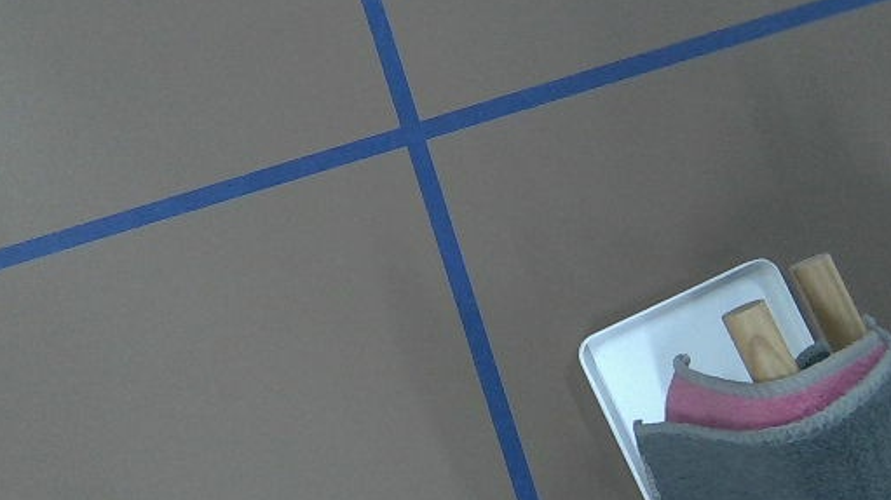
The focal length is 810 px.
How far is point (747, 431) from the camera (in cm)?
27.1
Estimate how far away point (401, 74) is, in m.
0.41
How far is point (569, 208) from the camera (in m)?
0.40
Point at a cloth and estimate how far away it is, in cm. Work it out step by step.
Pixel: (701, 401)
Opposite edges: (666, 399), (865, 373)
Apparent span = sqrt((865 - 666)^2 + (399 - 373)^2) = 201 px
Real span: about 7.3 cm
Distance = focal length * real span / apparent span = 810 * 7.3 / 201 = 29.4 cm
